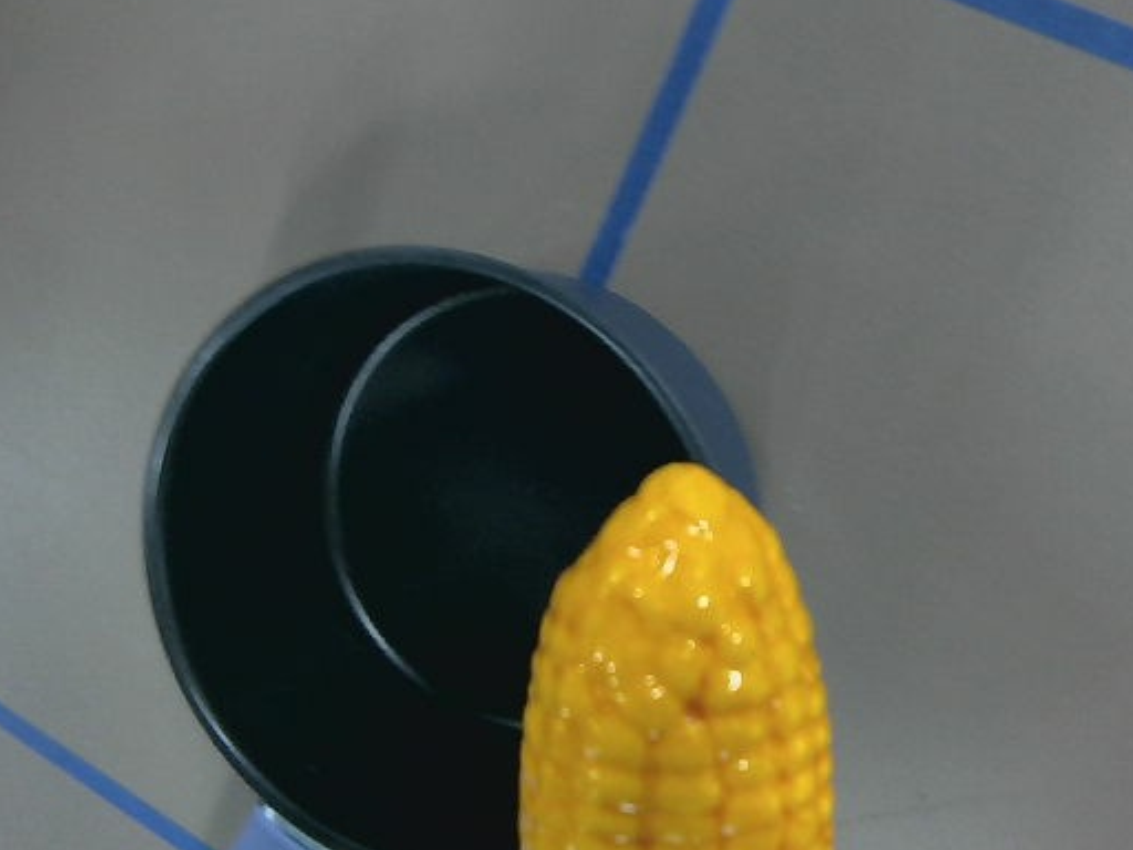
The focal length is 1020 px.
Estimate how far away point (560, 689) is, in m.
0.137
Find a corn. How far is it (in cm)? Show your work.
Pixel: (676, 747)
Endpoints: (527, 710), (824, 710)
Size in the image = 824 - 527 = 297 px
True size: about 4.1 cm
Distance from the camera = focal length * true size / size in the image = 1020 * 4.1 / 297 = 14.1 cm
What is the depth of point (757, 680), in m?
0.131
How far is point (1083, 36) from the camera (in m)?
0.281
